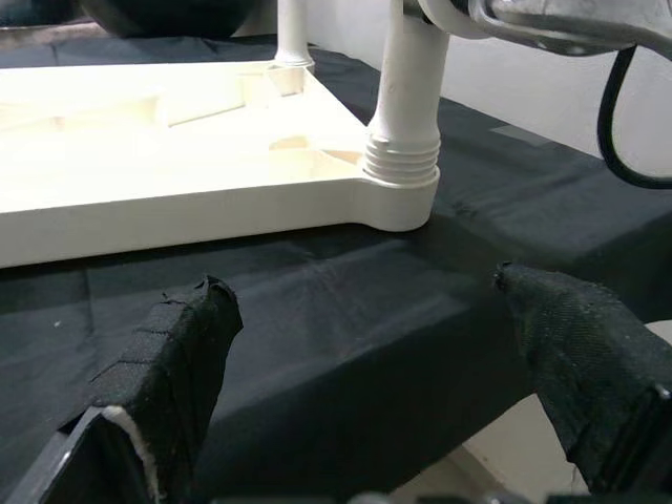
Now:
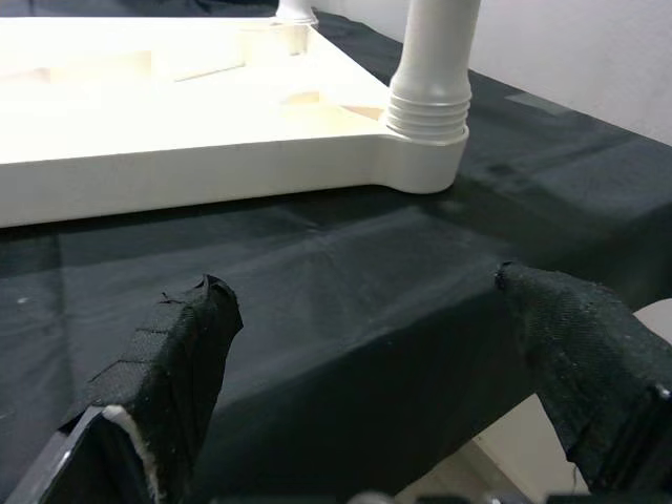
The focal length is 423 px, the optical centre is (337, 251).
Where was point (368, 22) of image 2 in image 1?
[366, 59]
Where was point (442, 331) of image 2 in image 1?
[421, 348]
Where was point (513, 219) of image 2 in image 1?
[490, 247]
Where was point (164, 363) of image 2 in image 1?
on the gripper
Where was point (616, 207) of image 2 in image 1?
[585, 234]
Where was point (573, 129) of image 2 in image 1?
[552, 160]
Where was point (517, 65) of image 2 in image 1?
[501, 100]
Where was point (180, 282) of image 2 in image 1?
hidden
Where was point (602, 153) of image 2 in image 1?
[576, 184]
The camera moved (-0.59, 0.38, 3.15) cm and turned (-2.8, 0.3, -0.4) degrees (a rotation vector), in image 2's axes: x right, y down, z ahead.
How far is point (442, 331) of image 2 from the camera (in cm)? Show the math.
Match in image 1: (421, 348)
Lens distortion: small
Without the rotation = (421, 348) rotated by (2.8, -0.3, 0.4) degrees = (417, 327)
Parallax in x = 417 - 442 = -25 px
Pixels from centre = 417 - 337 = 80 px
Depth = (focal length * move right - pixels from centre * move ahead) / parallax = (423 * (-0.59) - 80 * 3.15) / (-25) = (-249.57 - 252) / (-25) = -501.57 / (-25) = 20.1 cm
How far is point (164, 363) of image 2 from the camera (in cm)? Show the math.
Match in image 1: it moves with the camera, so can't triangulate
Depth: about 6.8 cm
